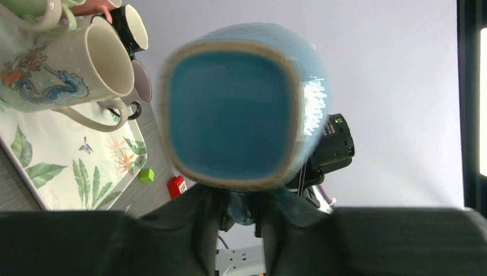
Give the horizontal direction the leaf-patterned tray at column 78, row 163 has to move in to be centred in the image.
=> right
Of the two objects the seahorse mug at column 73, row 71 and the blue mug at column 244, row 87, which is at the greater distance from the gripper's fingertips?
=> seahorse mug
Judging by the image, which way, down or up, should the seahorse mug at column 73, row 71 go to reach the leaf-patterned tray at column 78, row 163?
=> down
camera-relative depth of the leaf-patterned tray at column 78, row 163 versus the blue mug at column 244, row 87: closer or farther?
=> farther
